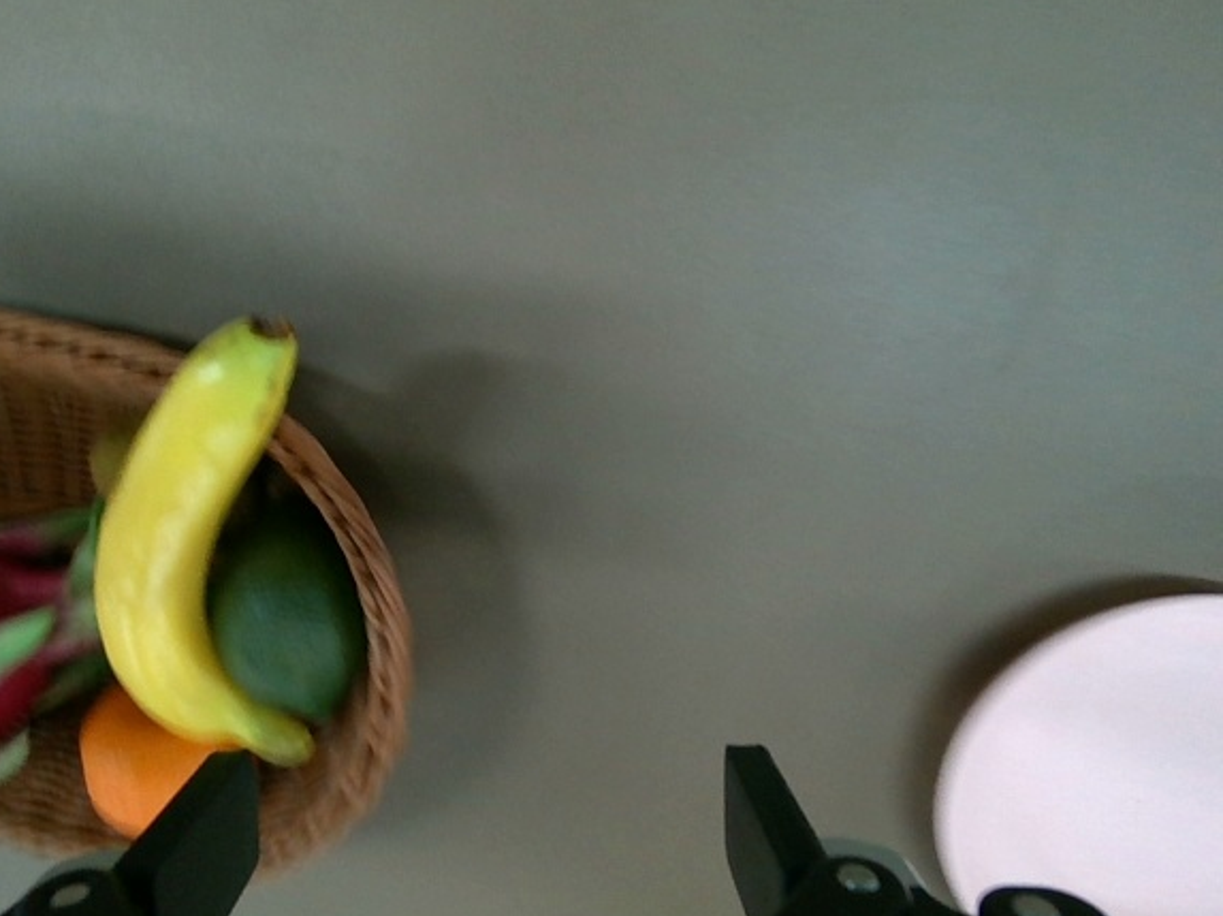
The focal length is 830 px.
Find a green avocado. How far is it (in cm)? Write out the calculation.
Location: (287, 616)
Opposite edges: (259, 512), (311, 721)
Span in the image = sqrt((311 - 259)^2 + (721 - 512)^2) = 215 px
Real span: about 9.0 cm
Depth = focal length * real span / span in the image = 830 * 9.0 / 215 = 34.7 cm
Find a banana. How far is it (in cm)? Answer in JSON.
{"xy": [201, 440], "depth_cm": 28.5}
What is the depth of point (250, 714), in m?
0.343
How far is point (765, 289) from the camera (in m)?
0.343
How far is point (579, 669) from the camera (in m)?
0.391
